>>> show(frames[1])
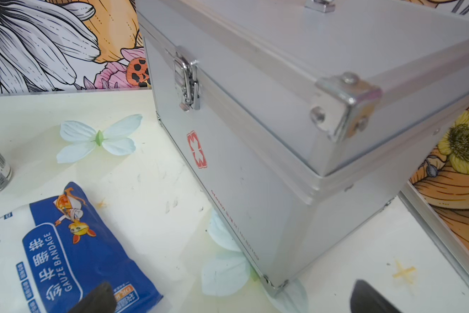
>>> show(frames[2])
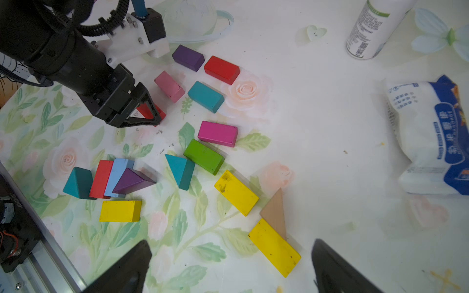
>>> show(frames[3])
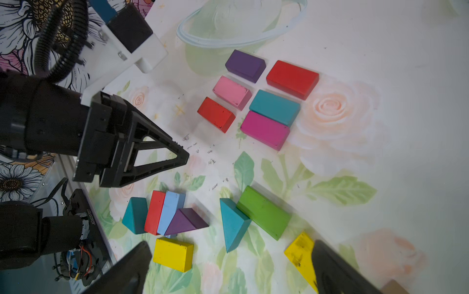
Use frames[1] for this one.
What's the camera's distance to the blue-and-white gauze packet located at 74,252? Approx. 18 cm.
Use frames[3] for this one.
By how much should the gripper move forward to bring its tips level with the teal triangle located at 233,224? Approx. 7 cm.
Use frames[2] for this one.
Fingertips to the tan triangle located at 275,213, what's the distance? Approx. 12 cm.
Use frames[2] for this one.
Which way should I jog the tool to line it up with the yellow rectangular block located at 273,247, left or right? Right.
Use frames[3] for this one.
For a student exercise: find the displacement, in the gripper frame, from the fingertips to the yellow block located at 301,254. Right 7 cm, then down 7 cm, then forward 4 cm.
